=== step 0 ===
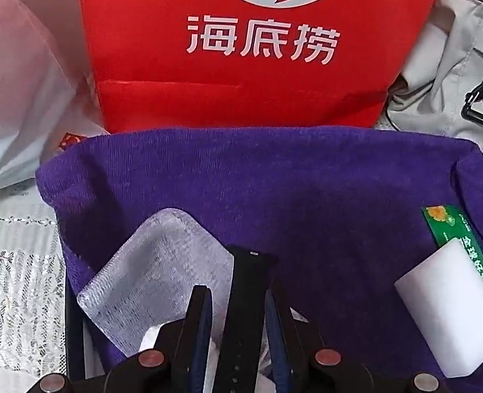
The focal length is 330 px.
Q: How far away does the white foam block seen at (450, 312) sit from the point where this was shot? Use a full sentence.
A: The white foam block seen at (450, 312) appears at a camera distance of 16 centimetres.
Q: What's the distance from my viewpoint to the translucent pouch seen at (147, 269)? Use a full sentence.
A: Along the camera's viewing axis, the translucent pouch seen at (147, 269) is 16 centimetres out.
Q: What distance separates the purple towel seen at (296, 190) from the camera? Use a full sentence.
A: Along the camera's viewing axis, the purple towel seen at (296, 190) is 22 centimetres out.
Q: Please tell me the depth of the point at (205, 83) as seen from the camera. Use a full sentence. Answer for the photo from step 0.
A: The z-distance from the camera to the point at (205, 83) is 21 centimetres.
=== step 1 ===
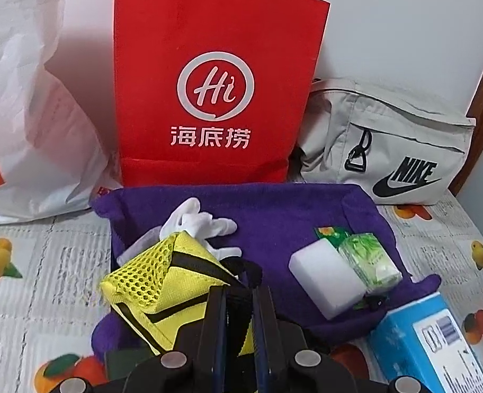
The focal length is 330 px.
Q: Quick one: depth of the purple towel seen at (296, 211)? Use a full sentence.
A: Along the camera's viewing axis, the purple towel seen at (296, 211) is 44 centimetres out.
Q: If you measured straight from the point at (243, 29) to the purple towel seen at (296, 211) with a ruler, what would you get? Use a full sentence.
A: In the real scene, the point at (243, 29) and the purple towel seen at (296, 211) are separated by 24 centimetres, point to point.
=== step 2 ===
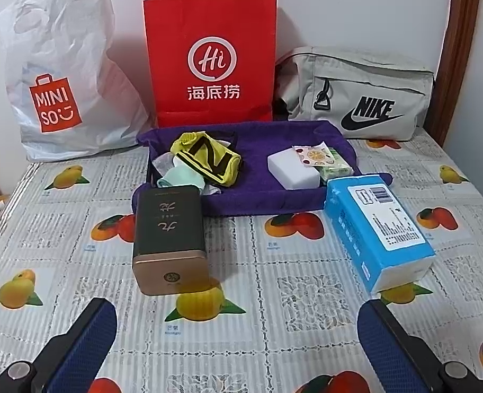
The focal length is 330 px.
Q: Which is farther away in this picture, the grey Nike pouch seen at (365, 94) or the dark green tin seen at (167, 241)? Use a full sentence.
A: Between the grey Nike pouch seen at (365, 94) and the dark green tin seen at (167, 241), the one lying at greater depth is the grey Nike pouch.
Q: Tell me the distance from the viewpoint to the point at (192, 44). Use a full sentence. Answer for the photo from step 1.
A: The point at (192, 44) lies at roughly 31 centimetres from the camera.
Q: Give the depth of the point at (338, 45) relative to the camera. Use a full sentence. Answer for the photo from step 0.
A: The picture puts the point at (338, 45) at a depth of 19 centimetres.
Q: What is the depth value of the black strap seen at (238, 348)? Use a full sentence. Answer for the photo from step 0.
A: The distance from the camera to the black strap seen at (238, 348) is 15 centimetres.
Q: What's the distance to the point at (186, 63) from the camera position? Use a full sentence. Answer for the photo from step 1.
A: The point at (186, 63) appears at a camera distance of 32 centimetres.
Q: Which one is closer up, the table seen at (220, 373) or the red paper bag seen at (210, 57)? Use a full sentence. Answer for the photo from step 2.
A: Of the table seen at (220, 373) and the red paper bag seen at (210, 57), the shallower in depth is the table.
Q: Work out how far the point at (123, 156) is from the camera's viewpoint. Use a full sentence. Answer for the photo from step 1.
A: The z-distance from the camera to the point at (123, 156) is 39 centimetres.
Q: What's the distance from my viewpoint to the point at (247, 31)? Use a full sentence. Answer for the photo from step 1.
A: The point at (247, 31) sits 31 centimetres from the camera.
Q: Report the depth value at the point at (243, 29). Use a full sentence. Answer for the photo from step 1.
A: Measured from the camera, the point at (243, 29) is 31 centimetres away.
